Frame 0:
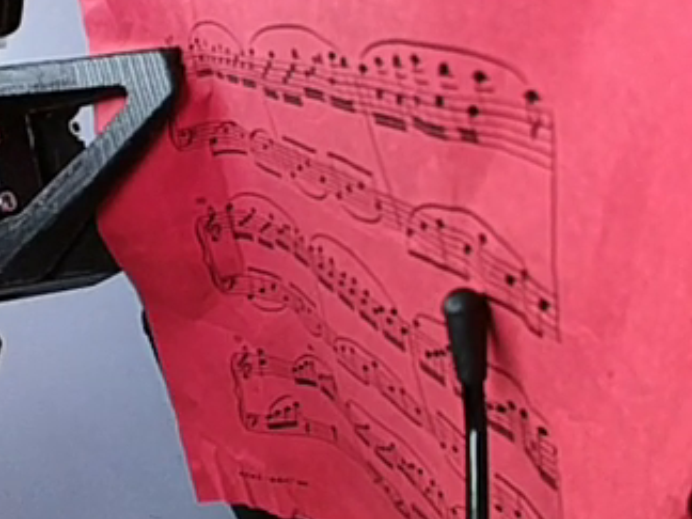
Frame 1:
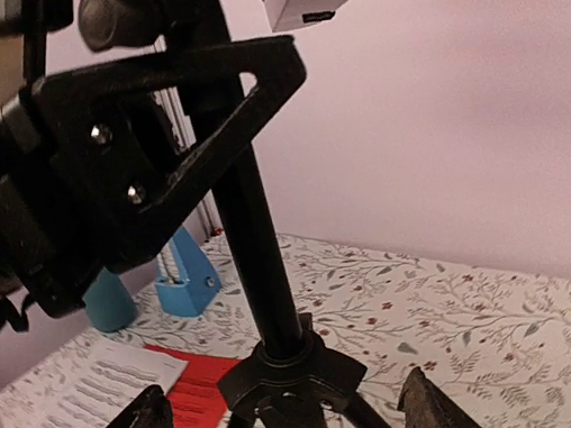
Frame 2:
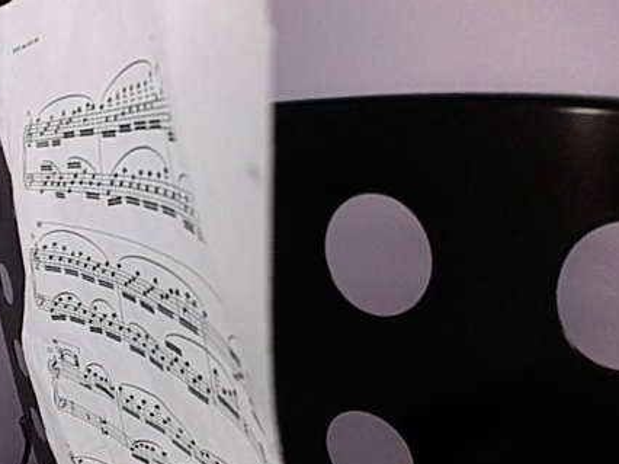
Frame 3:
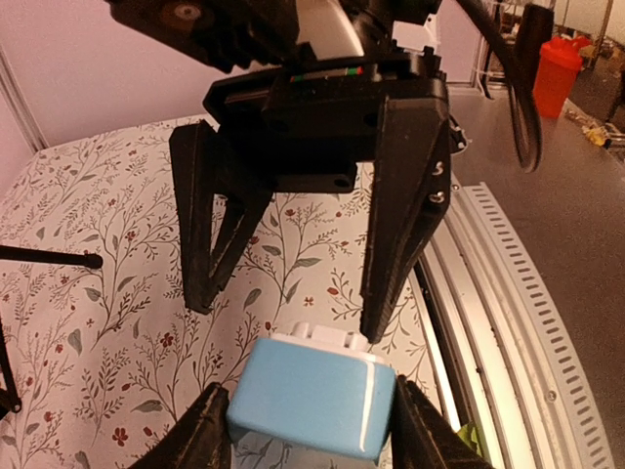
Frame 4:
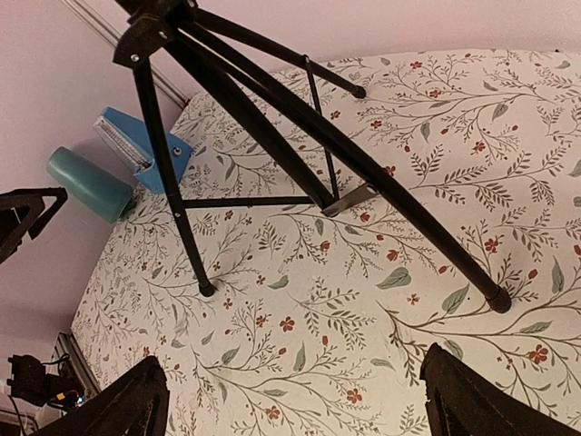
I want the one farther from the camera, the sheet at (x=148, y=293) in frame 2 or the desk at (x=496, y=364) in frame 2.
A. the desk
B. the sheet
B

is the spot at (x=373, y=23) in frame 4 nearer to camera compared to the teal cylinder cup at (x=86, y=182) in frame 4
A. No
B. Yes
B

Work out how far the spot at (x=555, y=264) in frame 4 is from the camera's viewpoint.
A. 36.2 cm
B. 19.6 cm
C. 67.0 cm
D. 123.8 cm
B

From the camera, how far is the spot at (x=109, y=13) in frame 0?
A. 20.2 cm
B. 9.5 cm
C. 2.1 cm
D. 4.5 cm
A

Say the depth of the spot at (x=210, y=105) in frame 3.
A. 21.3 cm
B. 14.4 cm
B

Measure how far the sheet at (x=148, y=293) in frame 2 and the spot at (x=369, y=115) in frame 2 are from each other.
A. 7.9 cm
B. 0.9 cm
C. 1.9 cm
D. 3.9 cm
A

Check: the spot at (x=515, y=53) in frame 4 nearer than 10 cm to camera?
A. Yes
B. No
B

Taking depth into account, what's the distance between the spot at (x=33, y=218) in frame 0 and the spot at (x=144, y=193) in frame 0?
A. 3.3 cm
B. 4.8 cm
A

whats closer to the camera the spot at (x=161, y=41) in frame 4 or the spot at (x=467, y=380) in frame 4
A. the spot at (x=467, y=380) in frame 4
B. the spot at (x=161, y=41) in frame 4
A

